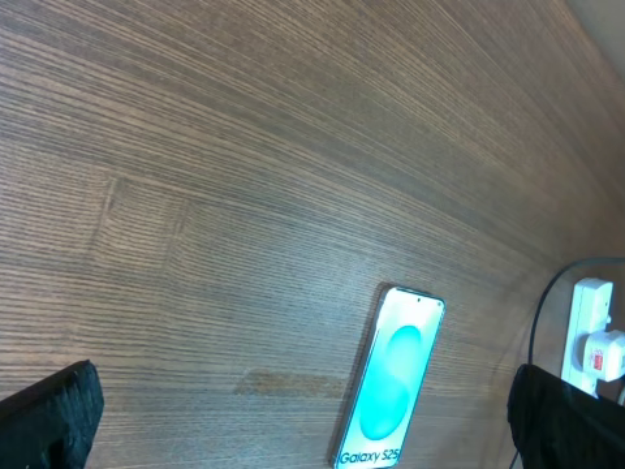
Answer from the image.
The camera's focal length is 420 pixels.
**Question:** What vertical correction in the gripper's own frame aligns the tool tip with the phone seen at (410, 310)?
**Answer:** down by 122 millimetres

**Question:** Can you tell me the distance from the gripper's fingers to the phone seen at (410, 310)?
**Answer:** ~242 millimetres

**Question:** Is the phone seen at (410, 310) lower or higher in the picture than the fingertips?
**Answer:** higher

